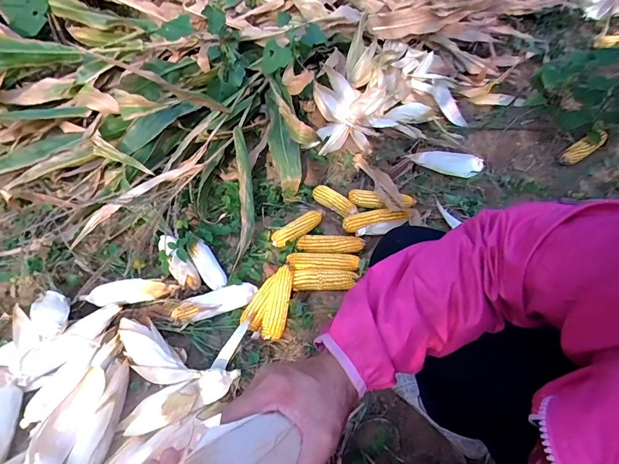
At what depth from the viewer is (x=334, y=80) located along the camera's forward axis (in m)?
1.297

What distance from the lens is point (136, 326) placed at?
0.845 m

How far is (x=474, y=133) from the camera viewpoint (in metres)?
1.246

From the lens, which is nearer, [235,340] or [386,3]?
[235,340]

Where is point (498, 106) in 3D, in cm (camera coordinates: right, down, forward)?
(68.0, -45.2, 134.6)

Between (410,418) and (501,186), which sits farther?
(501,186)

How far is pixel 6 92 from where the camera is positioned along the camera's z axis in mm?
1276

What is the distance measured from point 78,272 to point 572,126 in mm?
1513

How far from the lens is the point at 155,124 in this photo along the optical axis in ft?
3.953

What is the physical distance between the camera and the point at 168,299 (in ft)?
3.070

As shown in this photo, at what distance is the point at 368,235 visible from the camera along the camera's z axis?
0.988m

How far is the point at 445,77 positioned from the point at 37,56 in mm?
1402

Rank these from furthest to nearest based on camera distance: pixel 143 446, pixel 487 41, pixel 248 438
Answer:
pixel 487 41
pixel 143 446
pixel 248 438

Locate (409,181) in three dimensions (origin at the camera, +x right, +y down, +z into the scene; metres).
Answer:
(0.299, -0.149, 1.119)

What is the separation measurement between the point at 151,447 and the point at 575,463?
0.702 meters

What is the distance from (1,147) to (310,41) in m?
1.023

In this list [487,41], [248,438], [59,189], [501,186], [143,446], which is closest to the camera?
[248,438]

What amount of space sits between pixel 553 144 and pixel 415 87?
1.563ft

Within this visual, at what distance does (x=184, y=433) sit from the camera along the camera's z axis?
0.690 m

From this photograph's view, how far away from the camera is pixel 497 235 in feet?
1.125

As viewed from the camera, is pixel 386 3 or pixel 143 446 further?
pixel 386 3

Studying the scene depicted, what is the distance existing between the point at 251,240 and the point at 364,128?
22.56 inches

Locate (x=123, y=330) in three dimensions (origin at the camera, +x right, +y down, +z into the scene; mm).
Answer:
(-421, 223, 850)
